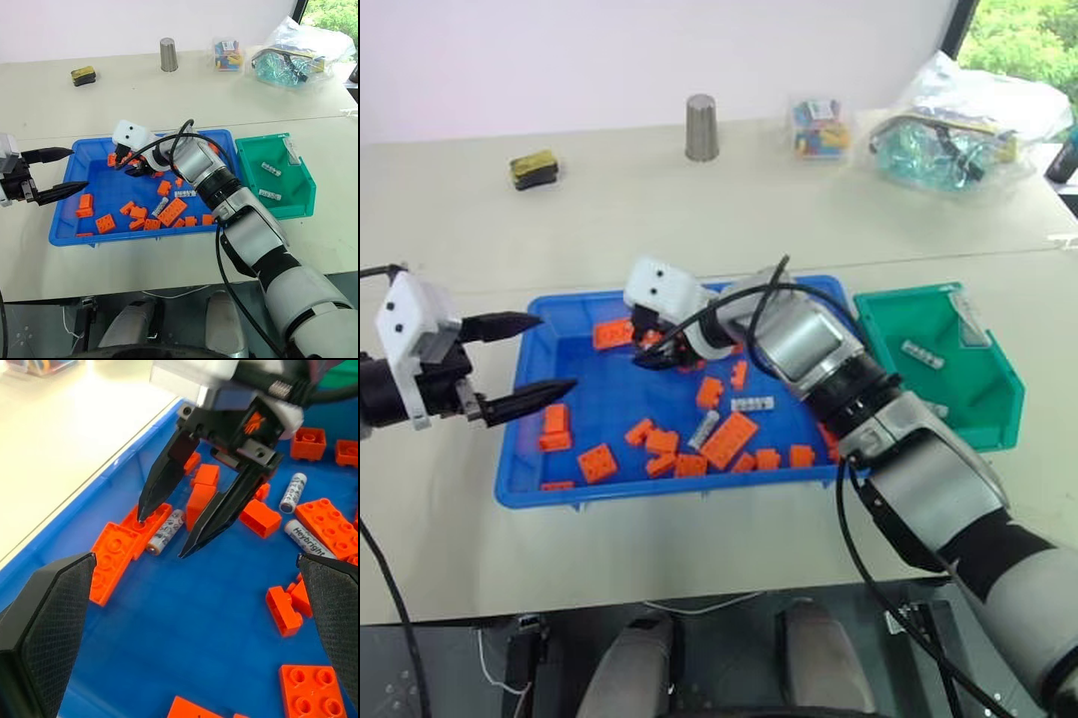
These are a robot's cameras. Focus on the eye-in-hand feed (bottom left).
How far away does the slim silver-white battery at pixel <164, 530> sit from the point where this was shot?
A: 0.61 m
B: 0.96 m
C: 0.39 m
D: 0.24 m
D: 0.24 m
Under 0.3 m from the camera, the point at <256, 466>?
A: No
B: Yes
B: Yes
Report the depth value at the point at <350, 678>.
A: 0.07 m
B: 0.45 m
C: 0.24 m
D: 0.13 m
A: 0.07 m
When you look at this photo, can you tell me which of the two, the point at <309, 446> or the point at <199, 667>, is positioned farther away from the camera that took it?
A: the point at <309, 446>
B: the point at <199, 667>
A: the point at <309, 446>
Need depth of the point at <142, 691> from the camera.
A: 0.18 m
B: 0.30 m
A: 0.18 m
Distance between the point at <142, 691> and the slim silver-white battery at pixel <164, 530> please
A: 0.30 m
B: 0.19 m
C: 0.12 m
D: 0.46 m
C: 0.12 m
